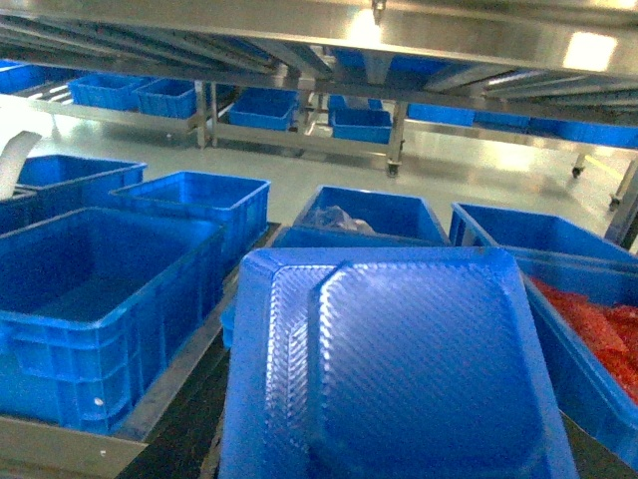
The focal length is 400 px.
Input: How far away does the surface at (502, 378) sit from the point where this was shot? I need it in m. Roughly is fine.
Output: 0.06 metres
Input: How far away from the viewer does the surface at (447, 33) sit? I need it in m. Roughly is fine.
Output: 0.32 metres
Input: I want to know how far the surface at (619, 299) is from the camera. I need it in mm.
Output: 842 millimetres
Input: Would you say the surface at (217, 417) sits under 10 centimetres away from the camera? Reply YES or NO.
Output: YES
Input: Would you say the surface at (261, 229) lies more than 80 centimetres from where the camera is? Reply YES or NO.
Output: YES
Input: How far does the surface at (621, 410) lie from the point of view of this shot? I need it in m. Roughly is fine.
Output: 0.41 metres
